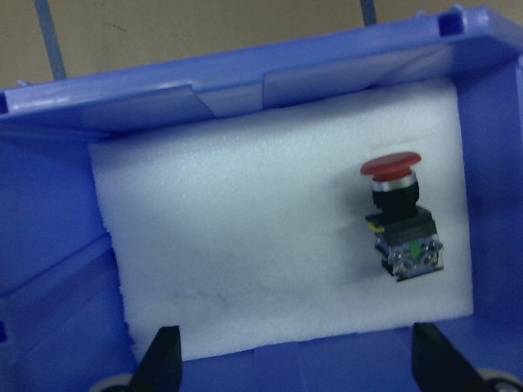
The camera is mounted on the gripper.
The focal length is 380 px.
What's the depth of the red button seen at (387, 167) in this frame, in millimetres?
236 millimetres.
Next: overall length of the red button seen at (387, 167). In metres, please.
0.035 metres.
